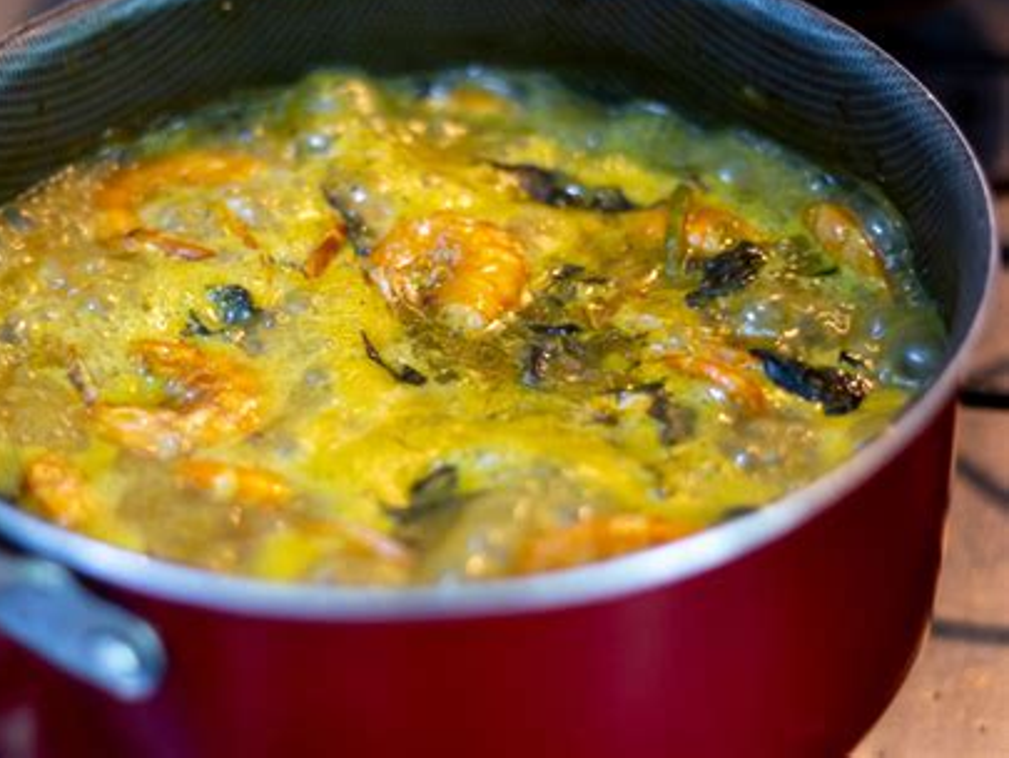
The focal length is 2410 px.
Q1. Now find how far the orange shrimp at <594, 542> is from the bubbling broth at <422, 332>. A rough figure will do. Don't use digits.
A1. Nine centimetres

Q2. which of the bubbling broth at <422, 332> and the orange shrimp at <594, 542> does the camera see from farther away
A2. The bubbling broth

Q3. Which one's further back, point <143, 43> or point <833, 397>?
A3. Point <143, 43>

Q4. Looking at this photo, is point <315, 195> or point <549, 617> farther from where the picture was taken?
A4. Point <315, 195>

